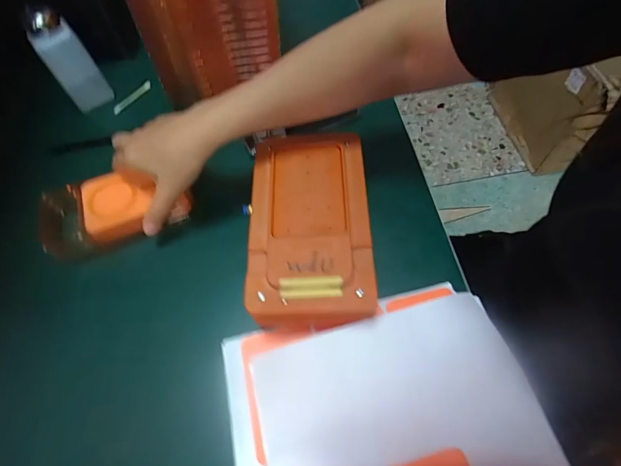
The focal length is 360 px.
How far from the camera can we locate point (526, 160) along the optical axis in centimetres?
138.6

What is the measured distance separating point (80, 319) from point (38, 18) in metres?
0.385

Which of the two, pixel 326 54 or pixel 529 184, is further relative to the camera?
pixel 529 184

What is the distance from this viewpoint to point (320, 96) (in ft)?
1.103

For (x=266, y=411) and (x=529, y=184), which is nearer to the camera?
(x=266, y=411)

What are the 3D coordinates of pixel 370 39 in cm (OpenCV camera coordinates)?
(5.0, -16.3, 30.4)

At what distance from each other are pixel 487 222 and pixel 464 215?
80 mm

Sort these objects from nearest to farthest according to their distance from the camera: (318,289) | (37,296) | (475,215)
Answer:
(318,289) < (37,296) < (475,215)

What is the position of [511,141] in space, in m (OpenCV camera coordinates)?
(0.807, -0.366, 1.448)

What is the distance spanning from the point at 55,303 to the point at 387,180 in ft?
1.516

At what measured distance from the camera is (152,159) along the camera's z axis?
35.7 cm

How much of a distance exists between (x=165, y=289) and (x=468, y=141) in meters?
1.337

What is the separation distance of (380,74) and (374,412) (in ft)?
0.983

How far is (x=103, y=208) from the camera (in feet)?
1.333

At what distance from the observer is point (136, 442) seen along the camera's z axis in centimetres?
46.6

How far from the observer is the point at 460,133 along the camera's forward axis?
148.3 centimetres

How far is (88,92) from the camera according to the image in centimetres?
51.6

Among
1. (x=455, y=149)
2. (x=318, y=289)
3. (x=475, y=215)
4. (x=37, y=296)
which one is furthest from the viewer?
(x=455, y=149)

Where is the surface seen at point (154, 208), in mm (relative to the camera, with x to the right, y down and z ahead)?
(-164, -26, 380)

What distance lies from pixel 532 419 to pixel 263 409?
9.20 inches

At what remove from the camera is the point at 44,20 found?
450 mm

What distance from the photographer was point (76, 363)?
480 mm

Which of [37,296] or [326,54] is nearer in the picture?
[326,54]
